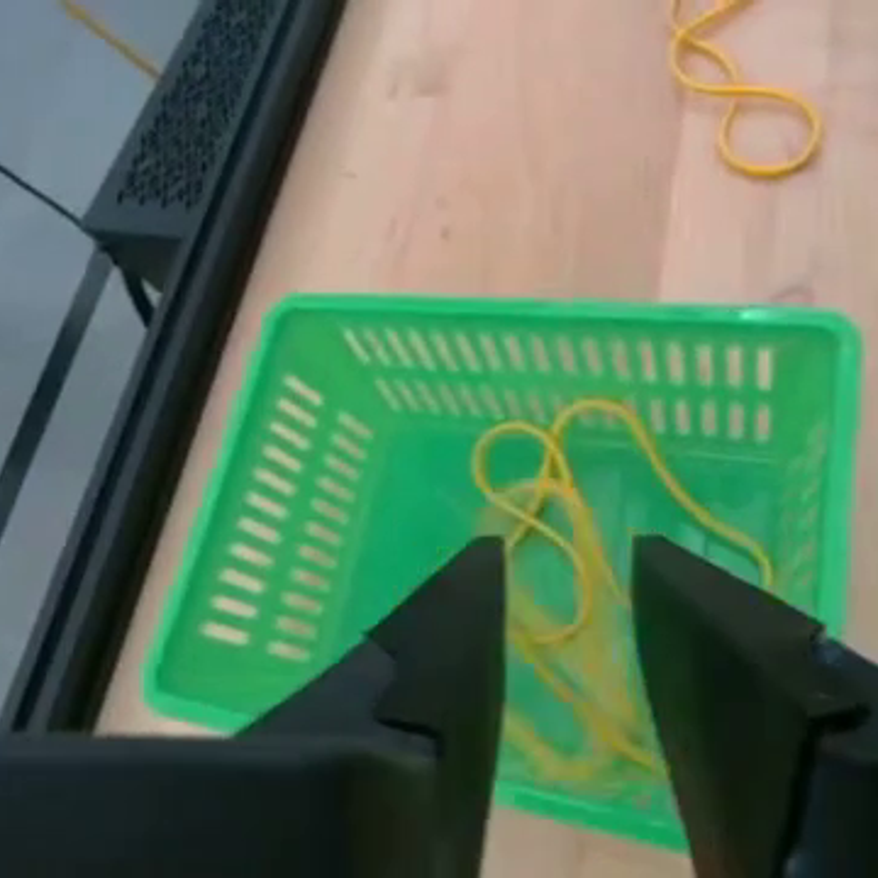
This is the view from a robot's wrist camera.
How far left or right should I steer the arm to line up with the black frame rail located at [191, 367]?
Left by 12.1 cm.
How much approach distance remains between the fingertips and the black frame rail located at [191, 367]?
~17.5 cm.
